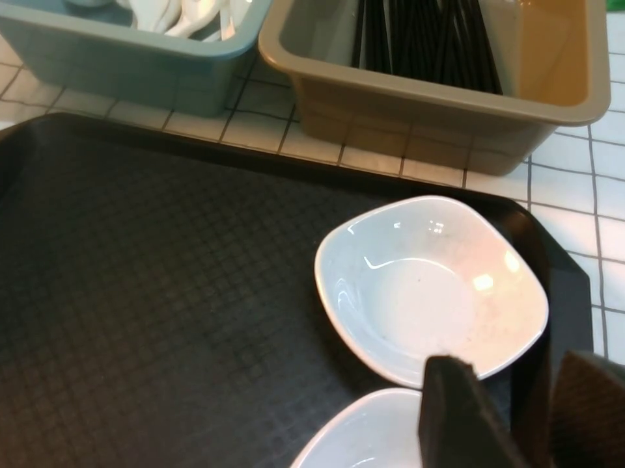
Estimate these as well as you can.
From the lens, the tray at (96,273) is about 39.5 cm away.
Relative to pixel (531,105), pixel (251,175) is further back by 7.1 cm.
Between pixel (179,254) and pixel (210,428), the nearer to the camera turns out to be pixel (210,428).
